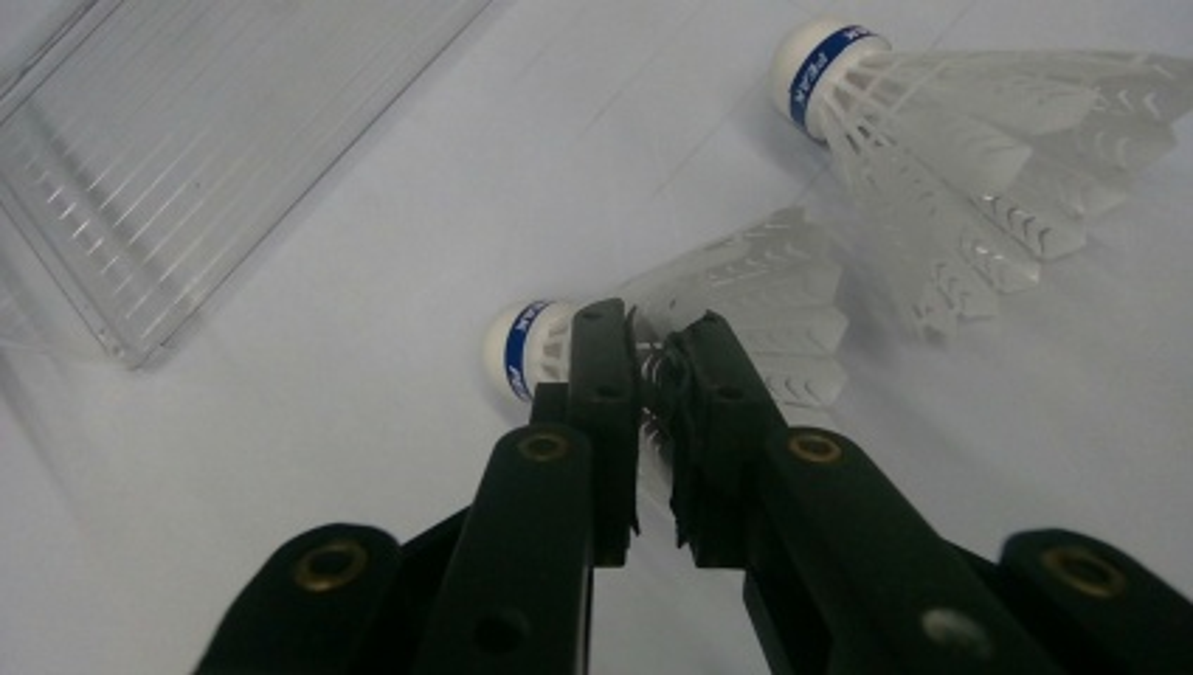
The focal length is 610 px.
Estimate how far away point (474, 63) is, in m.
0.193
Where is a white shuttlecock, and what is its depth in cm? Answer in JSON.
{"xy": [991, 144], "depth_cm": 10.2}
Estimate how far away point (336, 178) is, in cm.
19.2
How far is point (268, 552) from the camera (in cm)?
16.7
